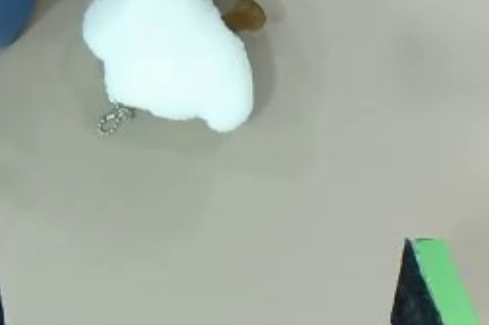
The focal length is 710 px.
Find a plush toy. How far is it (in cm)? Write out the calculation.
Location: (174, 58)
Opposite edges: (83, 25), (245, 49)
Span in the image = √((245 - 83)² + (49 - 25)²) = 164 px
Physical span ≈ 8.9 cm
Distance = focal length · physical span / span in the image = 710 · 8.9 / 164 = 38.5 cm
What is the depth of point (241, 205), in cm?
38.6
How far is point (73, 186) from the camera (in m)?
0.411
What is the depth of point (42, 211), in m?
0.413
